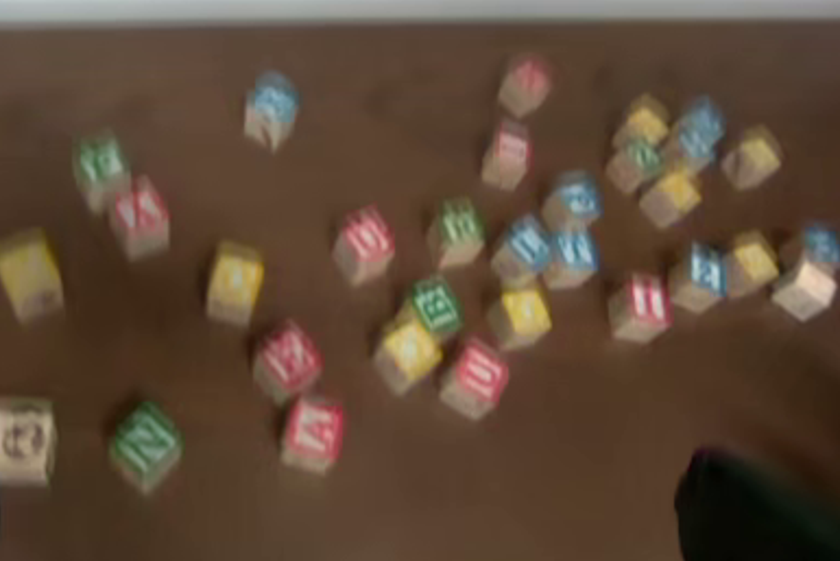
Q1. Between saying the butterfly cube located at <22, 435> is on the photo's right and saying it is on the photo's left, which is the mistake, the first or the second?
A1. The first

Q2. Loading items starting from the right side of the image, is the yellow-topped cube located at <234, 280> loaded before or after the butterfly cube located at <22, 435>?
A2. Before

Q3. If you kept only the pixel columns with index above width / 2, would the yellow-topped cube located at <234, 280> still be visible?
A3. No

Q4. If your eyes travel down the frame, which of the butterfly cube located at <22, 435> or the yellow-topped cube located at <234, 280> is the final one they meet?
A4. The butterfly cube

